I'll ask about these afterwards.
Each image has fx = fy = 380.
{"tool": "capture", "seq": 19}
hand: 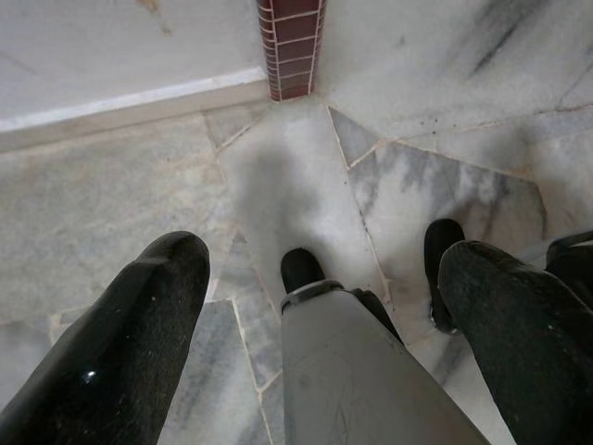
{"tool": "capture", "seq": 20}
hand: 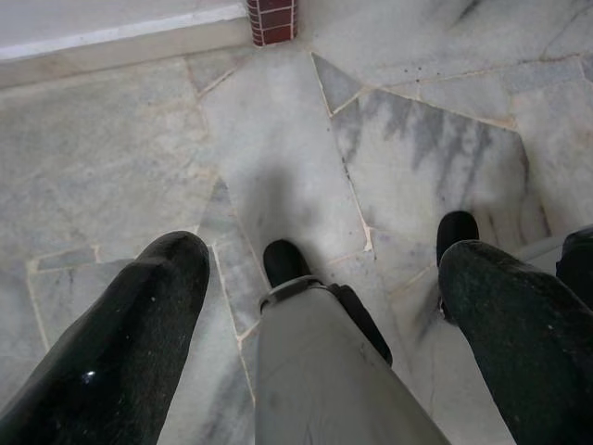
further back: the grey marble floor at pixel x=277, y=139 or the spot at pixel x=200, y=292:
grey marble floor at pixel x=277, y=139
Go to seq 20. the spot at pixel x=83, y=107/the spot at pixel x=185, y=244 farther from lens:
spot at pixel x=83, y=107
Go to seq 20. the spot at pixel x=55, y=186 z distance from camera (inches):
25.3
